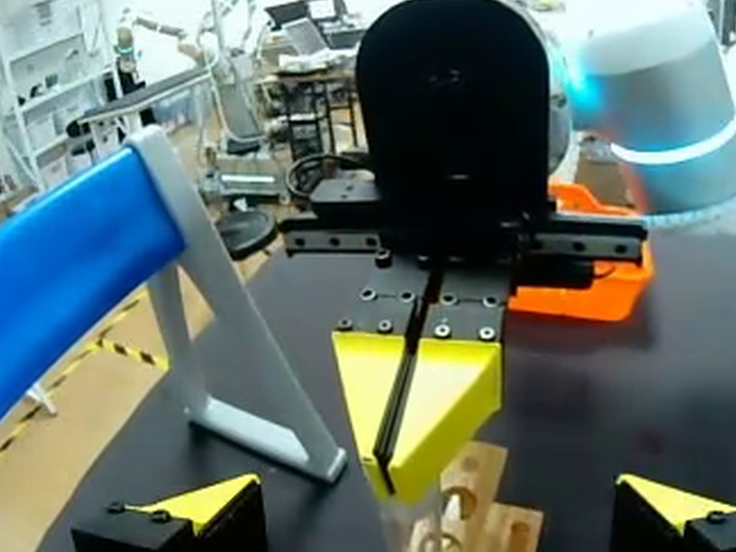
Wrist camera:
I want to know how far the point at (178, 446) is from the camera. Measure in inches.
15.8 inches, roughly.
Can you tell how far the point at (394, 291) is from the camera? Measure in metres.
Roughly 0.153 metres from the viewpoint.
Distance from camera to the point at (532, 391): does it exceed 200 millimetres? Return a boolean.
true
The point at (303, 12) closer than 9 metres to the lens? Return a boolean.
true
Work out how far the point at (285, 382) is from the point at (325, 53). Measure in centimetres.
Around 235.9 centimetres.
